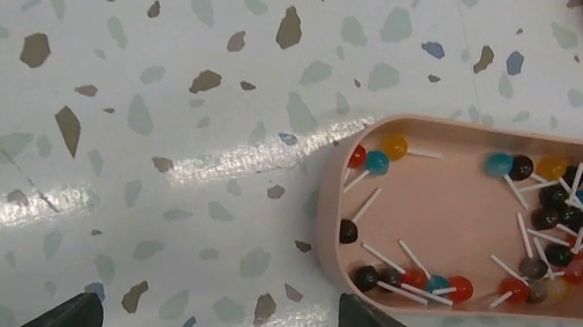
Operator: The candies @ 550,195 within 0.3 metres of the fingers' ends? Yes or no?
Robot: Yes.
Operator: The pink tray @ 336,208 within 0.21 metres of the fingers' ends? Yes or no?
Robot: Yes.
